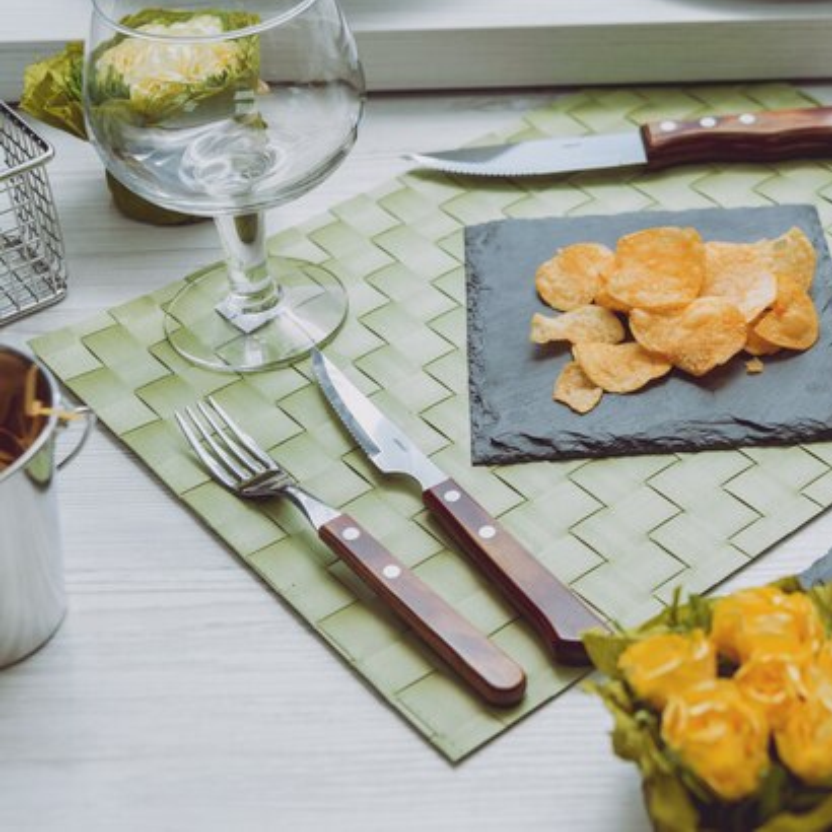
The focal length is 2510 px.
Along the camera's viewing axis, the green woven placemat at 544,500 is 99.6 cm out.
The camera is separated from the knife with wooden handle at 682,143 by 117.2 cm.
The distance separating the fork with wooden handle at 356,552 and the wine glass at 226,122 is roughly 20.2 cm.
